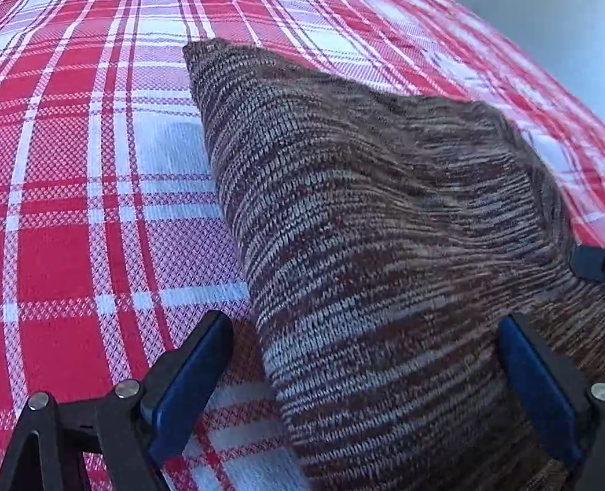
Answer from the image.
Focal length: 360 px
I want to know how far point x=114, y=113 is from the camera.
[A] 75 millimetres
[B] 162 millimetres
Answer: [B] 162 millimetres
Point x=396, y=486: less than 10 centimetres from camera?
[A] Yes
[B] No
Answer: [A] Yes
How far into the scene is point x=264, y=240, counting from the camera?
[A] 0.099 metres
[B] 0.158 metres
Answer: [A] 0.099 metres
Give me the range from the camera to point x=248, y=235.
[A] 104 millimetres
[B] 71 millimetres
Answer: [A] 104 millimetres
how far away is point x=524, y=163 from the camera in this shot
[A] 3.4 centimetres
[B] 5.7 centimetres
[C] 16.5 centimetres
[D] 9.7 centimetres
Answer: [C] 16.5 centimetres
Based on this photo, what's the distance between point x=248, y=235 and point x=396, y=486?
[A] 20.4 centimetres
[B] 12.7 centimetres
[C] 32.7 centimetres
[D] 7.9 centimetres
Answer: [D] 7.9 centimetres
